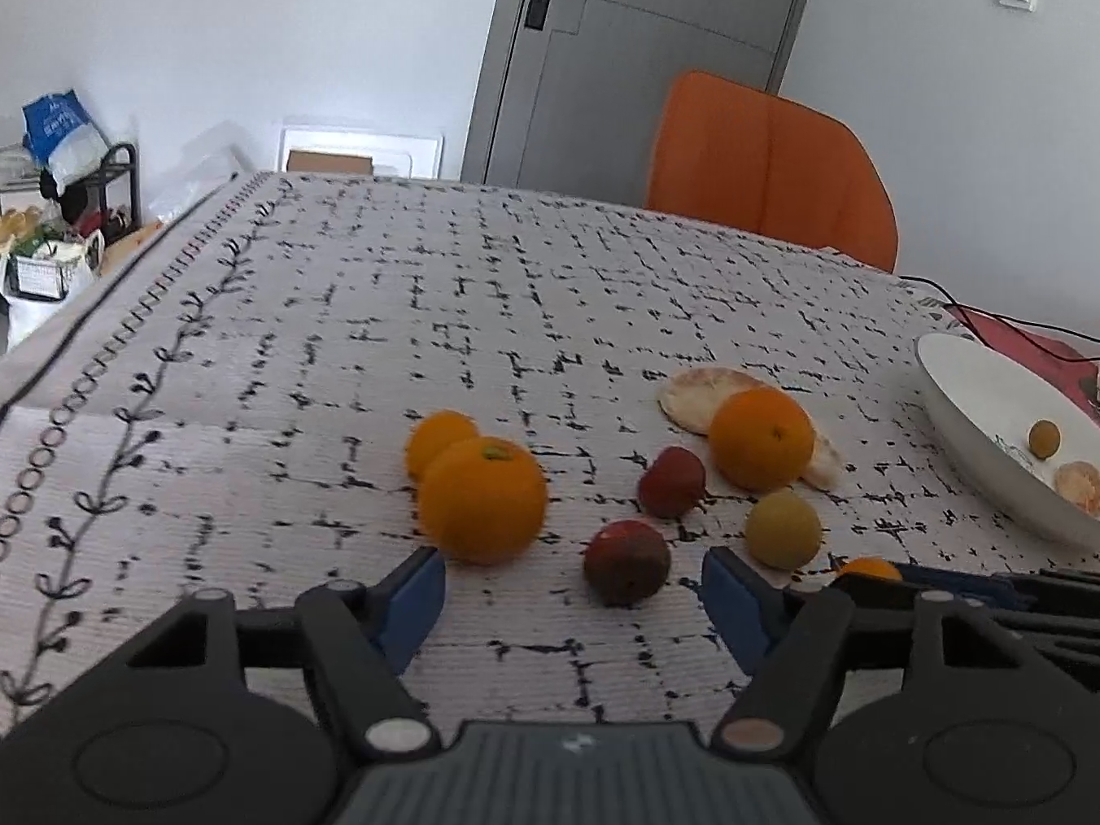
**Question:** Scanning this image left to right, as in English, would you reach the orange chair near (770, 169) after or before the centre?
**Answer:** after

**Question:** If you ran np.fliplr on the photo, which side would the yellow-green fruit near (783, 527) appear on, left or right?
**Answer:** left

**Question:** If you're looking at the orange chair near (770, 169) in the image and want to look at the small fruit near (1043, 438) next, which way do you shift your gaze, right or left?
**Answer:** right

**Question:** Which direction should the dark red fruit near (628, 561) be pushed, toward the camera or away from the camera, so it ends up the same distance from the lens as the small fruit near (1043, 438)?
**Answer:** away from the camera

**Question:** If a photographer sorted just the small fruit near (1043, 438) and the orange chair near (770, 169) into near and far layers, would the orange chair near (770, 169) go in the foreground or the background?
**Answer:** the background

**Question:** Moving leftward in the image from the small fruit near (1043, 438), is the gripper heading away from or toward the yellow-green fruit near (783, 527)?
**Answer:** toward

